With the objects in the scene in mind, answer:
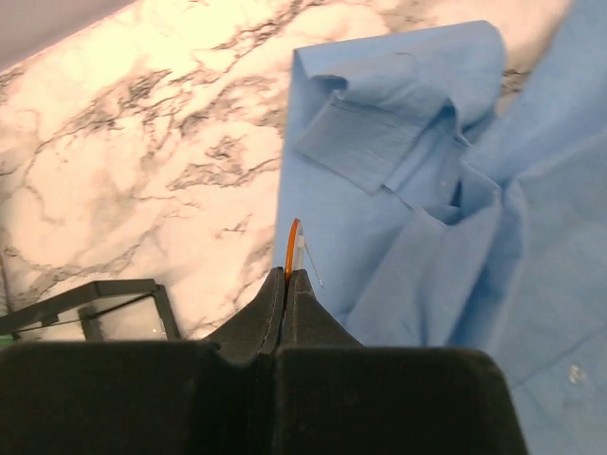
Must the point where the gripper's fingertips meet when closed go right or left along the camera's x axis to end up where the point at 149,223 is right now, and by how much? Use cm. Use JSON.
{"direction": "left", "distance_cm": 12.0}

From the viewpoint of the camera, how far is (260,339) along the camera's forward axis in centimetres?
8.1

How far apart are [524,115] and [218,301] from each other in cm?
25.6

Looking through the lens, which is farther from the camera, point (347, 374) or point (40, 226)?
point (40, 226)

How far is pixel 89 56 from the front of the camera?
32.1cm

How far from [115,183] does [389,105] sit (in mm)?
226

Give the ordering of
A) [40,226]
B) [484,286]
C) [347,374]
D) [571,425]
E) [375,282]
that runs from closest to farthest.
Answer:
[347,374]
[484,286]
[375,282]
[571,425]
[40,226]

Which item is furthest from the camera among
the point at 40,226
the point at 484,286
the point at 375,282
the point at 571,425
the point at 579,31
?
the point at 40,226

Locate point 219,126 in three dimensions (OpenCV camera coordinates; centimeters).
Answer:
(-7.0, -8.5, 30.0)

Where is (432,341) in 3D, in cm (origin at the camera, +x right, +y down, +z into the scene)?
(5.7, 4.9, 16.7)

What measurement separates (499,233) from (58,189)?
0.336 meters

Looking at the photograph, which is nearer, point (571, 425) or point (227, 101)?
point (571, 425)

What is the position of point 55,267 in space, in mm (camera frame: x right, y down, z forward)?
(-207, 29, 303)

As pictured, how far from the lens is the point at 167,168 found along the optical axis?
0.988ft

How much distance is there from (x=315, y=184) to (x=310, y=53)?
96 mm

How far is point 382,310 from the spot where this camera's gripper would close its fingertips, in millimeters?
68

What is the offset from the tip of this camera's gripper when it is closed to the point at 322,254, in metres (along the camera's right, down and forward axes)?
(0.019, -0.002, 0.125)

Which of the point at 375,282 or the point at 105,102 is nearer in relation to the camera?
the point at 375,282

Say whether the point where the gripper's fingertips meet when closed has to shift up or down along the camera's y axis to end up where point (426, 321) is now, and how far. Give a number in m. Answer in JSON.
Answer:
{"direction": "down", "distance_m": 0.023}

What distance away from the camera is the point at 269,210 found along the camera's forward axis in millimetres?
287

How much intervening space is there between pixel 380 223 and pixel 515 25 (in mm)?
183

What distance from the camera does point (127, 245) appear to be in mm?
298

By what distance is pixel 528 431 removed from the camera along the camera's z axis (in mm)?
245

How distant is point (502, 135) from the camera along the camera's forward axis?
0.793 feet

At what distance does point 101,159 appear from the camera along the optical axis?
309 millimetres

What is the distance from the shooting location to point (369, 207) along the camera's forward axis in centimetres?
27.6

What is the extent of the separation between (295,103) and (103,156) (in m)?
0.166
